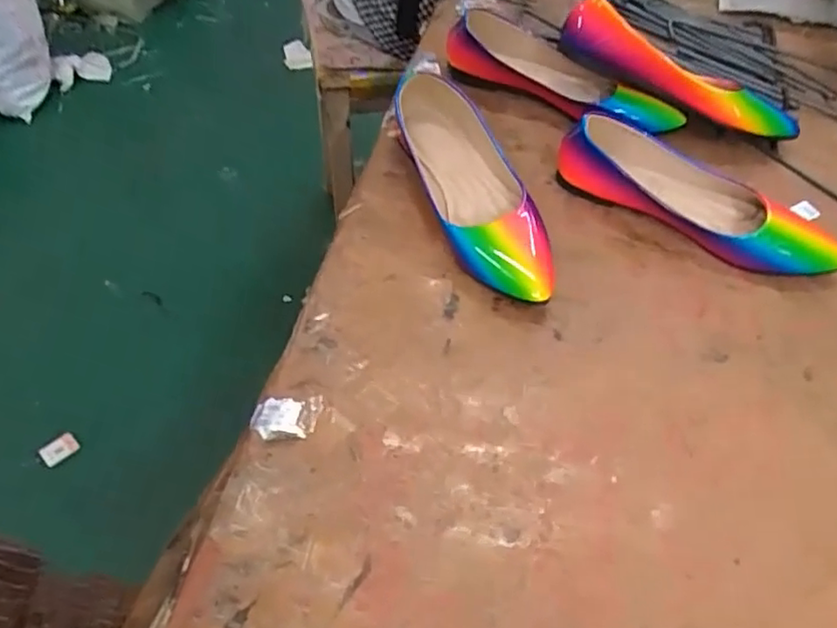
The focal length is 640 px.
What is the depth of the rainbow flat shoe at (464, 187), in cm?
54.7
